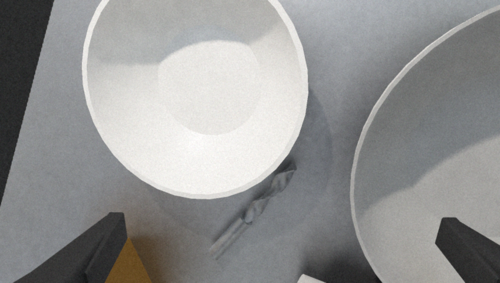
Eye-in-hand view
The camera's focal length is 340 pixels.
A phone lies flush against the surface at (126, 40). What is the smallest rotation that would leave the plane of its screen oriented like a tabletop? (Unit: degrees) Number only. 50
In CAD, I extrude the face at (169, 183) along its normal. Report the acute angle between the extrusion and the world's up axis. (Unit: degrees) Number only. 66
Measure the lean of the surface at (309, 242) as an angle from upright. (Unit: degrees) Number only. 90
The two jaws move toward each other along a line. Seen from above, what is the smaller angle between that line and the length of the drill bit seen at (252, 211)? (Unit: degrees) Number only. 54
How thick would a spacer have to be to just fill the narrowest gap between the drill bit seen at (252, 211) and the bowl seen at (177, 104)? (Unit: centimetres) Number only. 2.0
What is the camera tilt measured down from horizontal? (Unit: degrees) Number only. 69
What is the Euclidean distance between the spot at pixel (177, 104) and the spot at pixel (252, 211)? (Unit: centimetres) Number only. 8.3
